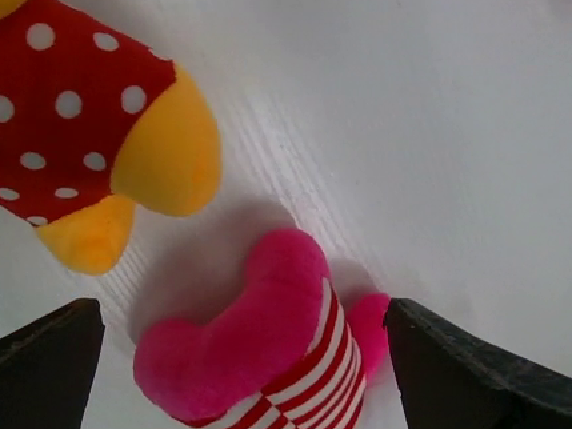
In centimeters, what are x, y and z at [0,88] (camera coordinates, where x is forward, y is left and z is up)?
(13.9, 7.7, 3.4)

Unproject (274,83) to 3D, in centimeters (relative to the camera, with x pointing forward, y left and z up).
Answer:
(24.0, 0.6, 5.9)

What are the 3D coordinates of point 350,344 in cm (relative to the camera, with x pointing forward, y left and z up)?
(24.0, -3.0, -6.0)

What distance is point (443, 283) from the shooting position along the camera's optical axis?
319mm

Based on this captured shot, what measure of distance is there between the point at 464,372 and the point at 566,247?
0.941 feet

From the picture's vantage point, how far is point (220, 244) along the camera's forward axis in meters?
0.261

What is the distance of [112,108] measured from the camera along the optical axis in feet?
0.492

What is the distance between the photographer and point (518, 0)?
26.4cm

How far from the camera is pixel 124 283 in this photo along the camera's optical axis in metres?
0.252

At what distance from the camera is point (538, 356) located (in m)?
0.375

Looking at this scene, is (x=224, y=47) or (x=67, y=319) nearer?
(x=67, y=319)

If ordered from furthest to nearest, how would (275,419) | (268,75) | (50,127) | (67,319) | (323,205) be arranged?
(323,205) → (268,75) → (275,419) → (50,127) → (67,319)

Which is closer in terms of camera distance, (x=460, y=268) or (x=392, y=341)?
(x=392, y=341)

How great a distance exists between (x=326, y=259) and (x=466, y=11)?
0.135m

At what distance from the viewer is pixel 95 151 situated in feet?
0.508

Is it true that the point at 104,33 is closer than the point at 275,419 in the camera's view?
Yes

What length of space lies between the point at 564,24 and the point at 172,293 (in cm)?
24.3

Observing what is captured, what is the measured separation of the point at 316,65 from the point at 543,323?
0.248 metres

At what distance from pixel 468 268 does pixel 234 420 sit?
0.179 metres

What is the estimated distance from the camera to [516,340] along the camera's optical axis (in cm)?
36.0

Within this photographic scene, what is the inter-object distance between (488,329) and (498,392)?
28.8 centimetres

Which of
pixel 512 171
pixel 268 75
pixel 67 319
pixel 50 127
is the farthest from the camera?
pixel 512 171

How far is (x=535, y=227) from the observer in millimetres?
326
